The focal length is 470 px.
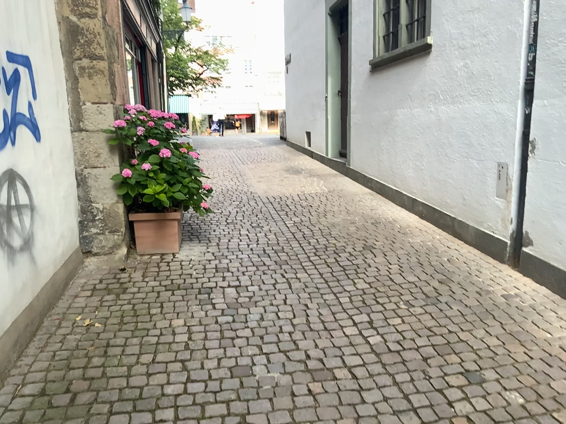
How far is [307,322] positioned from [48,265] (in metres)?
1.76

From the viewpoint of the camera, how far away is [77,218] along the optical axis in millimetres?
3883

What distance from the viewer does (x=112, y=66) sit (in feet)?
12.7

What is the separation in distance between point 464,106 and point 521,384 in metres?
2.75

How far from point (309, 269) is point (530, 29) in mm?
2430

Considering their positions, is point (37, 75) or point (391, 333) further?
point (37, 75)

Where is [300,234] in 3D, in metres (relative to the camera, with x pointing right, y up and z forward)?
(0.23, -0.23, 4.89)

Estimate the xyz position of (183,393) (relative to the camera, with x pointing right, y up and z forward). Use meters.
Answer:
(-0.46, -0.88, 2.30)

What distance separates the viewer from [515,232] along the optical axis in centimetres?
366

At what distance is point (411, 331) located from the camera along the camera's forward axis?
2.87 meters

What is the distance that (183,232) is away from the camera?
496 cm

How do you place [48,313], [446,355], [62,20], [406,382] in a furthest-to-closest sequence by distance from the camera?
[62,20] > [48,313] > [446,355] > [406,382]

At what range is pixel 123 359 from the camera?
2592 mm

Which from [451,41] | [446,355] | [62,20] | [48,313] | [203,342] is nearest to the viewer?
[446,355]

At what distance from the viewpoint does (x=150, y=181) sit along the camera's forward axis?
3969 millimetres

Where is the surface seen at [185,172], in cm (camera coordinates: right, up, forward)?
(-83, 36, 423)

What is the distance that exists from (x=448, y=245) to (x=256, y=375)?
2631 millimetres

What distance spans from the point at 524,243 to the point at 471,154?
3.34ft

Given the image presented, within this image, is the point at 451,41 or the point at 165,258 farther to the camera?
the point at 451,41

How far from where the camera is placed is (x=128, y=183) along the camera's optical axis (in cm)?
397

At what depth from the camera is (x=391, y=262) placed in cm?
400

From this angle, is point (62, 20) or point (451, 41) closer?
point (62, 20)

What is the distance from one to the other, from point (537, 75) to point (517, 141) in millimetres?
498
